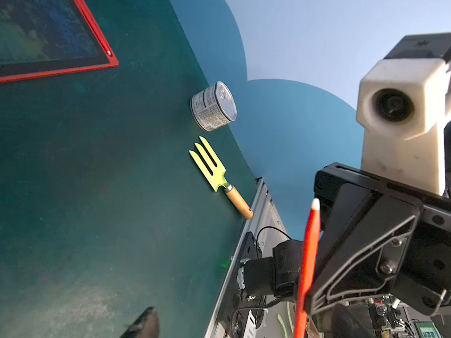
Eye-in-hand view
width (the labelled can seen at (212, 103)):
8 centimeters.
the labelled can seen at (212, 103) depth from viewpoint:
42 centimeters.
